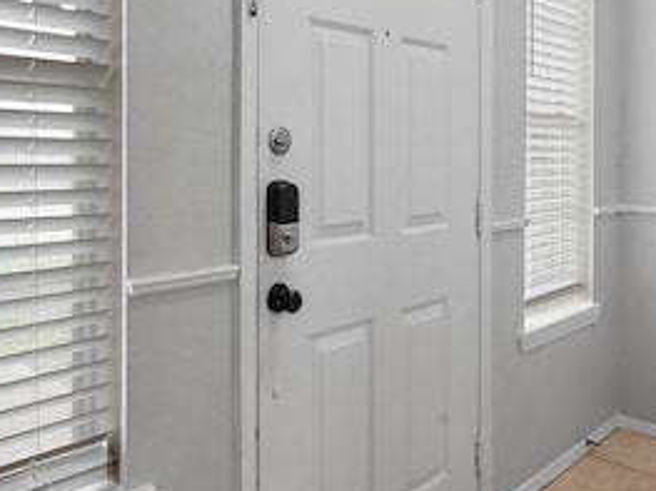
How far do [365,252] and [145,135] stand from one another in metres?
0.78

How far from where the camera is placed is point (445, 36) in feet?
6.79

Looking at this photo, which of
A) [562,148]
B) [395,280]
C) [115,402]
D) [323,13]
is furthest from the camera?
[562,148]

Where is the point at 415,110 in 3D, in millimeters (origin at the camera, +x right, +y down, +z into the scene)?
(260, -416, 1998)

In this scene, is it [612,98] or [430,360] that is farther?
[612,98]

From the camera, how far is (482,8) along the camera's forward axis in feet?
7.23

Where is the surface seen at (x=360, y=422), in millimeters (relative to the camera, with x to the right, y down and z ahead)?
(83, 479, 1950)

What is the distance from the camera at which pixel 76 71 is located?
122 centimetres

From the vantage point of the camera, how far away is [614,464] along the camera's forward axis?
3.01 m

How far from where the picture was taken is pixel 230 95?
146cm

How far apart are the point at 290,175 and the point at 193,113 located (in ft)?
1.12

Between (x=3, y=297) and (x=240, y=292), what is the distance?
20.5 inches

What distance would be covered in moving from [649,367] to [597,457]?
52 centimetres

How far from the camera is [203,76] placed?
1.40 m

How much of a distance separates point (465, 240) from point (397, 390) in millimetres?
548

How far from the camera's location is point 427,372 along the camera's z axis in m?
2.16

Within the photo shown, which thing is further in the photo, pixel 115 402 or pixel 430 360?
pixel 430 360

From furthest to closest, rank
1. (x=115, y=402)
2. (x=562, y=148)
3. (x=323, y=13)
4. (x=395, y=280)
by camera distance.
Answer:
(x=562, y=148), (x=395, y=280), (x=323, y=13), (x=115, y=402)

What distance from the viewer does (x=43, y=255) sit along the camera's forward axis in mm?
1228

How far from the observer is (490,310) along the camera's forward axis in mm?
2383

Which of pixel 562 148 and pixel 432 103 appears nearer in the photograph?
pixel 432 103

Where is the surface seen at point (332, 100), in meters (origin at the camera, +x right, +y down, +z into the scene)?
(0.01, -0.39, 1.74)

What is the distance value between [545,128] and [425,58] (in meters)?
0.97
